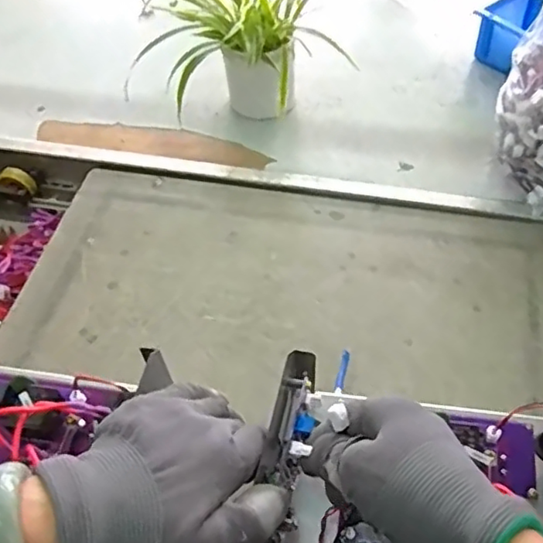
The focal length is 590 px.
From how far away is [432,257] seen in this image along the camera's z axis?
662mm

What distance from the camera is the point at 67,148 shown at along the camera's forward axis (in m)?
0.83

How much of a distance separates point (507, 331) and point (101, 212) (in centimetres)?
49.6

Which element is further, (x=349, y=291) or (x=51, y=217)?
(x=51, y=217)

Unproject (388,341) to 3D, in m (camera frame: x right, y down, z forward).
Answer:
(0.121, 0.072, 0.600)

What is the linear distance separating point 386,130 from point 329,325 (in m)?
0.32

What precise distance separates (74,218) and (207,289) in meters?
0.20

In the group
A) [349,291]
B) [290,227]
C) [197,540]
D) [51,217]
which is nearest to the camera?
[197,540]

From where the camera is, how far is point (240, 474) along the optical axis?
30.9 cm

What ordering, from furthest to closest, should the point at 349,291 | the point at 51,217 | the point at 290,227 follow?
the point at 51,217 → the point at 290,227 → the point at 349,291

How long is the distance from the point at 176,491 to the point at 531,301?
47.3 cm

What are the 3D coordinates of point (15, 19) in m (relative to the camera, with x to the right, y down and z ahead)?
(-0.433, -0.425, 1.092)

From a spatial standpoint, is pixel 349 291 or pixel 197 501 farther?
pixel 349 291

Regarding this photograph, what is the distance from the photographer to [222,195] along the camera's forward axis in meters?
0.76

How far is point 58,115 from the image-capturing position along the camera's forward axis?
2.903 feet

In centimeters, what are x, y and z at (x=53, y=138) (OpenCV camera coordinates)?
(-29.4, -17.8, 85.4)

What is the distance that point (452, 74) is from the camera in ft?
2.93

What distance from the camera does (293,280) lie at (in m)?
0.67

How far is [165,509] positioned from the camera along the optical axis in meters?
0.28

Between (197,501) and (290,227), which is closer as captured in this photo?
(197,501)

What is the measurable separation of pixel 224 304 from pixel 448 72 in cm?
51.7

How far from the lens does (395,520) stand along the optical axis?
262 millimetres

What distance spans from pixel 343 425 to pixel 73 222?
517 millimetres
